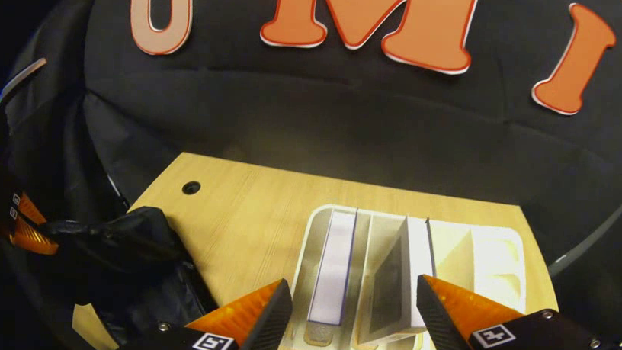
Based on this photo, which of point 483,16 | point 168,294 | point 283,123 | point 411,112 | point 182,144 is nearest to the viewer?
point 483,16

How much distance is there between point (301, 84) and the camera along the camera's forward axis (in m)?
0.465

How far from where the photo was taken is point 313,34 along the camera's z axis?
1.204 feet

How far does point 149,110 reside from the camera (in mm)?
635

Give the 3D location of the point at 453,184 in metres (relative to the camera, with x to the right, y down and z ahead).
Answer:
(0.367, 0.030, 0.561)

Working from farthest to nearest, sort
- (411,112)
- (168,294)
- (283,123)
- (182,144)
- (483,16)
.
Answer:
1. (182,144)
2. (283,123)
3. (411,112)
4. (168,294)
5. (483,16)

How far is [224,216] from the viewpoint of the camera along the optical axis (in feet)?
1.793

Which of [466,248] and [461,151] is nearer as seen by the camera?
[466,248]

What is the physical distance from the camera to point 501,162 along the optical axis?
18.02 inches

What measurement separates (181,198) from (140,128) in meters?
0.392

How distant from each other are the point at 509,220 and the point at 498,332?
64.4cm

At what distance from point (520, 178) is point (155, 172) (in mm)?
1222

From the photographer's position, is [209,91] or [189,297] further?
[209,91]

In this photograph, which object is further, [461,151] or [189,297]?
[461,151]

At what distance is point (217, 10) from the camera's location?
0.357 metres

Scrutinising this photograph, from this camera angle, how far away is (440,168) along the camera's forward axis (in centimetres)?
53.3

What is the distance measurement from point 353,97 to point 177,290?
0.526m

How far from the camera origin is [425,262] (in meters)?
0.215

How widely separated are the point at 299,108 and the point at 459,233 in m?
0.421

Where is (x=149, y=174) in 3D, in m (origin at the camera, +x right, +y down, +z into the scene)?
(-0.653, -0.004, 0.833)

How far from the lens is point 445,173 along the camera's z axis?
54.2cm

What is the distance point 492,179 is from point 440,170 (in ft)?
0.502

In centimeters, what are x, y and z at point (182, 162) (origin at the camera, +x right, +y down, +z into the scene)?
(-42.4, -4.7, 72.7)
